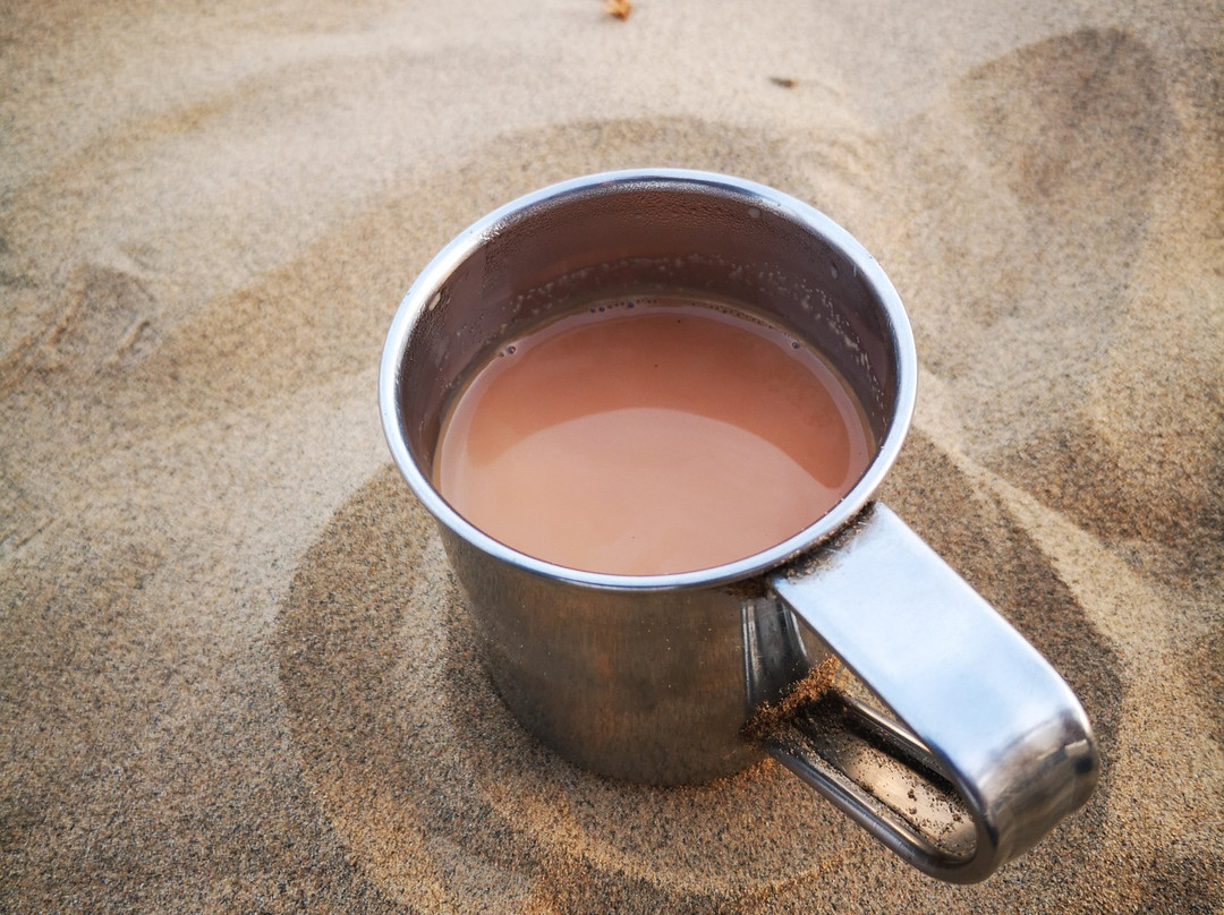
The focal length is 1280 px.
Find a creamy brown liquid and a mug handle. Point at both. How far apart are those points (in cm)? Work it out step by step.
Creamy brown liquid: at (652, 438), depth ≈ 24.0 cm
Mug handle: at (940, 701), depth ≈ 16.0 cm
Offset in the image plane ≈ 4.8 cm
Depth offset = 24.0 - 16.0 = 8.0 cm
Straight-line distance = √(offset in the image plane² + depth offset²) = √(4.8² + 8.0²) = 9.3 cm
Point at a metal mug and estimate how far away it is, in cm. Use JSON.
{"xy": [766, 606], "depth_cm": 18.4}
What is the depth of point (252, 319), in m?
0.30
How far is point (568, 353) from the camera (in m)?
0.26
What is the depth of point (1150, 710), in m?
0.23
